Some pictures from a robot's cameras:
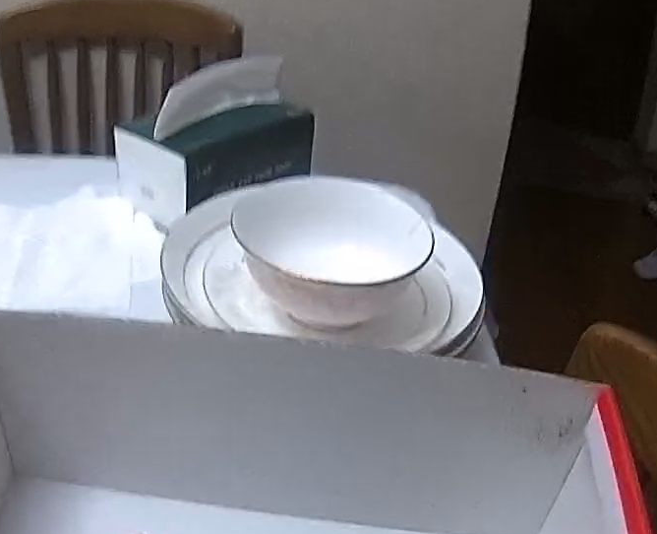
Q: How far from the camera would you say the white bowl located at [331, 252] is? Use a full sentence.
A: The white bowl located at [331, 252] sits 45.1 centimetres from the camera.
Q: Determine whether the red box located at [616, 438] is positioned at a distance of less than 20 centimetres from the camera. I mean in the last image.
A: nope
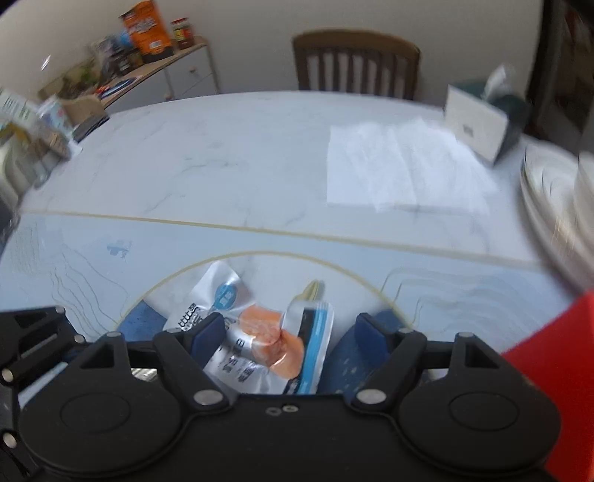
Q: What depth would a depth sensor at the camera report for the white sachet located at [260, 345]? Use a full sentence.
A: Judging by eye, the white sachet located at [260, 345] is 13.7 centimetres from the camera.
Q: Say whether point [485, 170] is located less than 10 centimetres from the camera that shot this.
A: nope
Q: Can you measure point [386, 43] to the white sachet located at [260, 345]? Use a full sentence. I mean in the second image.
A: The 3D distance between point [386, 43] and the white sachet located at [260, 345] comes to 97.4 centimetres.
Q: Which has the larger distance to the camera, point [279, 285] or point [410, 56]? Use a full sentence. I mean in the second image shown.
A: Comparing how far point [279, 285] and point [410, 56] are from the camera, the farther is point [410, 56].
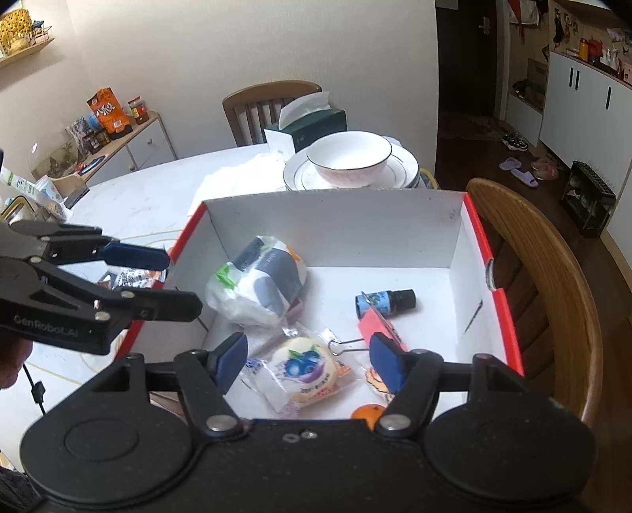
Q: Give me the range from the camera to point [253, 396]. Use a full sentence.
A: From the viewpoint of this photo, point [253, 396] is 25.8 centimetres away.
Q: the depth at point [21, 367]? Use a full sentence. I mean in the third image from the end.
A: The estimated depth of point [21, 367] from the camera is 30.6 centimetres.
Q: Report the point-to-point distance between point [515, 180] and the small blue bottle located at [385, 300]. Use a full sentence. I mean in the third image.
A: The estimated distance from the small blue bottle located at [385, 300] to point [515, 180] is 200.9 centimetres.
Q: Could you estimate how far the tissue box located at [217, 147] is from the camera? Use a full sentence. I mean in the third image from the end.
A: In camera coordinates, the tissue box located at [217, 147] has a depth of 54.0 centimetres.
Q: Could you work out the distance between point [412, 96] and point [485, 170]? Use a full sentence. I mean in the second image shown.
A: The estimated distance from point [485, 170] to point [412, 96] is 70.2 centimetres.
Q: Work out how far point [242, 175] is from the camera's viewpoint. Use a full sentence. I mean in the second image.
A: The estimated depth of point [242, 175] from the camera is 28.1 centimetres.
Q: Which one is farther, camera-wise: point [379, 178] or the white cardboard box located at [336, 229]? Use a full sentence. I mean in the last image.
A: Between point [379, 178] and the white cardboard box located at [336, 229], the more distant from the lens is point [379, 178].
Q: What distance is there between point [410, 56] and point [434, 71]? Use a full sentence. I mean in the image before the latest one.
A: Point [410, 56] and point [434, 71] sit about 18.9 centimetres from each other.
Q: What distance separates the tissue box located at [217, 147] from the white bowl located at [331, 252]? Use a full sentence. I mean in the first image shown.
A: The vector from the tissue box located at [217, 147] to the white bowl located at [331, 252] has a length of 14.6 centimetres.
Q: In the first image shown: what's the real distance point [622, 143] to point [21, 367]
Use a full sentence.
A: The straight-line distance between point [622, 143] and point [21, 367] is 310.7 centimetres.
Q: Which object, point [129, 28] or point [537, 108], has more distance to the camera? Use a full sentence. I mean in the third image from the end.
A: For point [129, 28] versus point [537, 108], the deeper object is point [537, 108].
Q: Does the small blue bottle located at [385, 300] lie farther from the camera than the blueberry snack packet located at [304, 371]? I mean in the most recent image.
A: yep
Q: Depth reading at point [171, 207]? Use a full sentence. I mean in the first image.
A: Point [171, 207] is at a depth of 54.6 centimetres.
